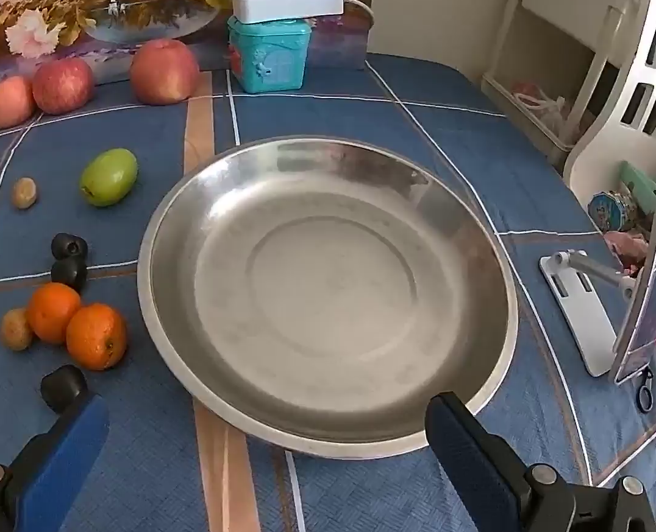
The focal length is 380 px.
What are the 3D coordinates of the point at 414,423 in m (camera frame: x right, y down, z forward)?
(0.045, 0.077, 0.172)

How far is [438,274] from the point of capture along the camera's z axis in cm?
25.5

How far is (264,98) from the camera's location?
36.2cm

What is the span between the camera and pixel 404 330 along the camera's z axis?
8.86 inches

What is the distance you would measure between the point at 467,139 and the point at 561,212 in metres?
0.130

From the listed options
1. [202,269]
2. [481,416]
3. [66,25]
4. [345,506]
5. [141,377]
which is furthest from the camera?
[66,25]

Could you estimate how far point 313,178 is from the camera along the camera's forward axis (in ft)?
0.925

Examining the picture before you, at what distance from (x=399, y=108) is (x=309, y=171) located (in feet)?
0.620

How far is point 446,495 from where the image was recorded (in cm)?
16.4

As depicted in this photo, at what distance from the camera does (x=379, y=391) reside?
0.644ft

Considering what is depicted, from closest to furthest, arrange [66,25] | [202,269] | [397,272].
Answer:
[202,269]
[397,272]
[66,25]

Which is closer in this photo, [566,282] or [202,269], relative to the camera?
[202,269]

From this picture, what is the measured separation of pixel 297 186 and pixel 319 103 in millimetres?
146

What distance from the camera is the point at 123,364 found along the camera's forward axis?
177 millimetres

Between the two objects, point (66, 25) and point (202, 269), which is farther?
point (66, 25)

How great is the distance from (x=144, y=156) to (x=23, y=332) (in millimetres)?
178

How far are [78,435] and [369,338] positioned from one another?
0.170 m

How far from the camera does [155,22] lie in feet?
1.114

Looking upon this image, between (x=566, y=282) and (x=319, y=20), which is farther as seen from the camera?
(x=319, y=20)

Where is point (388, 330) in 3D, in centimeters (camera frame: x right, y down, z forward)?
(3.7, 3.9, 22.2)

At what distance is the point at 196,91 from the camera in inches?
14.28

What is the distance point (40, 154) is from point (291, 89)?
0.275 metres

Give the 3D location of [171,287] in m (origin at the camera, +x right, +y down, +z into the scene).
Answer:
(-0.087, 0.012, 0.195)
